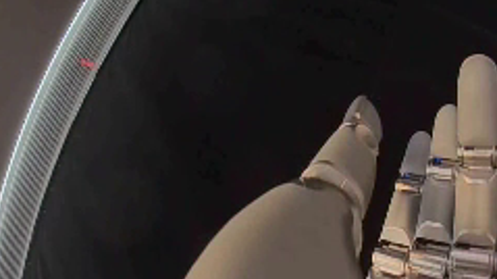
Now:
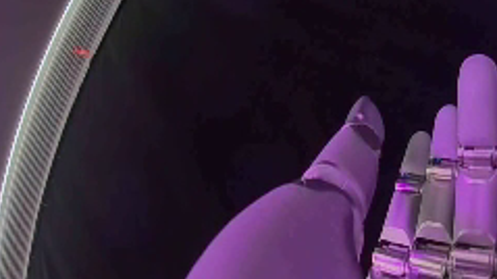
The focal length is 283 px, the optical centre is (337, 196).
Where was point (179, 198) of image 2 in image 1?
[178, 219]
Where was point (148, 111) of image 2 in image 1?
[151, 127]
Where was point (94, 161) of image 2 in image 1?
[95, 171]
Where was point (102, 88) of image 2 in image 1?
[106, 98]
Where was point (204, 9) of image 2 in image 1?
[211, 30]
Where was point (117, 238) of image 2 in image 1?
[115, 252]
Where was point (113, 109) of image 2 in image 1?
[116, 121]
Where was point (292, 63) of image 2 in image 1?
[295, 93]
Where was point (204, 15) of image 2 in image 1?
[210, 36]
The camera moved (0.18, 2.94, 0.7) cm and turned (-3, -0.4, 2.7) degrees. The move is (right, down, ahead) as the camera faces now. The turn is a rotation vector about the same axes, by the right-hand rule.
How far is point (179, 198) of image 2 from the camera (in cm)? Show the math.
Match in image 1: (178, 219)
Lens distortion: too large to triangulate
Depth: about 70.3 cm
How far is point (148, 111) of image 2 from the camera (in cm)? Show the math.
Match in image 1: (151, 127)
Lens distortion: too large to triangulate
Depth: about 78.6 cm
